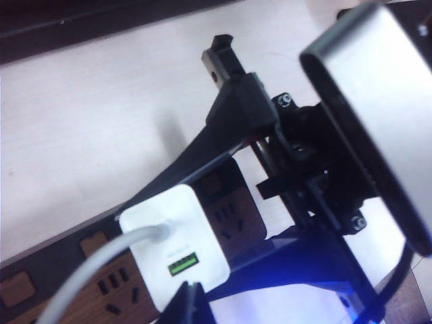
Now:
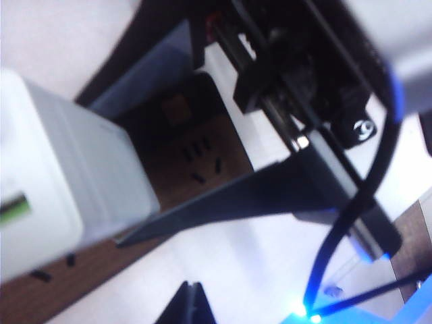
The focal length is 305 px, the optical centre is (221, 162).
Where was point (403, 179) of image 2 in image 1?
[384, 242]
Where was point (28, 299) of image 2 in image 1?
out of view
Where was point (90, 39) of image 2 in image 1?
[153, 135]
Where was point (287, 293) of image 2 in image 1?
out of view
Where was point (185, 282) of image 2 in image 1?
on the gripper
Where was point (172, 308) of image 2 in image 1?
on the gripper
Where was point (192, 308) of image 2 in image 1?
on the gripper
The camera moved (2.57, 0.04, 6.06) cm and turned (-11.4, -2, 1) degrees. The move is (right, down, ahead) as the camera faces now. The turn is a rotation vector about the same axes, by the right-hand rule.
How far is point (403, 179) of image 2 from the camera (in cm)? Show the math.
In image 1: (384, 242)
Lens distortion: small
Without the rotation = (384, 242) rotated by (11.4, 2, -1) degrees = (394, 178)
Disparity in x = 394 - 403 = -9 px, too small to triangulate
Depth ≈ 28.6 cm
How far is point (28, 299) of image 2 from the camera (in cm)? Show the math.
In image 1: out of view, so can't triangulate
Depth ≈ 12.8 cm
